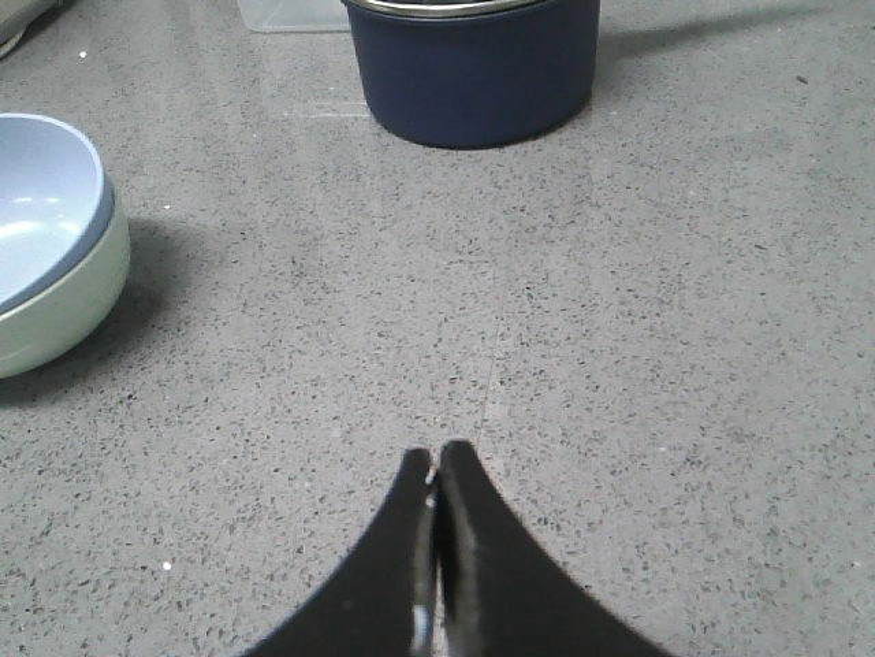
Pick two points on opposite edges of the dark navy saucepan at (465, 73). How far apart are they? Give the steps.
Actual size ≈ 14.7 cm
Opposite edges: (361, 73), (592, 73)
Size in the image = 592 − 361 = 231 px
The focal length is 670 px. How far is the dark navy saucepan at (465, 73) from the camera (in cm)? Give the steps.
Depth = focal length × actual size / size in the image = 670 × 14.7 / 231 = 42.6 cm
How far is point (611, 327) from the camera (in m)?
0.313
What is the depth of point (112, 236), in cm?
31.7
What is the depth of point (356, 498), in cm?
26.6
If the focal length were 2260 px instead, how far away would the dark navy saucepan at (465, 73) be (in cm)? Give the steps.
Depth = focal length × actual size / size in the image = 2260 × 14.7 / 231 = 143.8 cm
